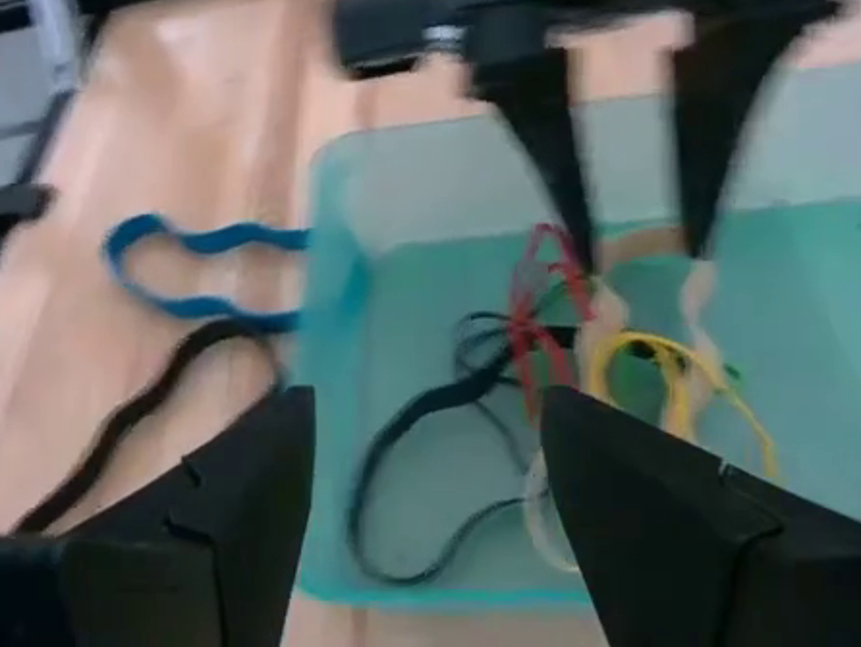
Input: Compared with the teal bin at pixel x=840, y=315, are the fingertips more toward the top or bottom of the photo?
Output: bottom
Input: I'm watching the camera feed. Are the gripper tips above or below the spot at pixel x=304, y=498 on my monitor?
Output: above
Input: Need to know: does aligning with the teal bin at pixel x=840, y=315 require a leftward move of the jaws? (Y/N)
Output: N
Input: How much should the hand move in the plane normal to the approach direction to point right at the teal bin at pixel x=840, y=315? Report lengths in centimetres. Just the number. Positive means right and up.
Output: 17.6, -3.4
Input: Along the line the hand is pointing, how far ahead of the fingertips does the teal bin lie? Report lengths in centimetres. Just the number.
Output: 13.1
